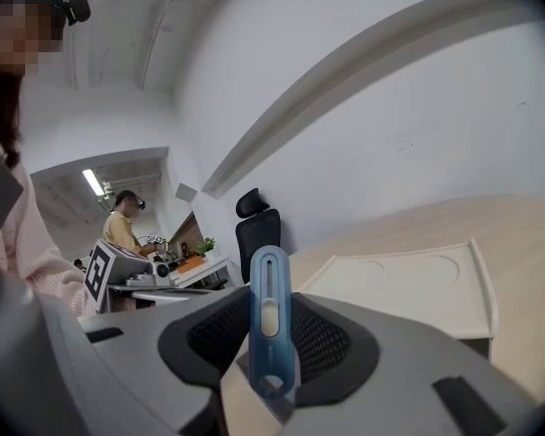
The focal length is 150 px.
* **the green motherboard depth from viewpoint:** can't see any green motherboard
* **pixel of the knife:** <271, 318>
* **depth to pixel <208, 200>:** 1.515 meters
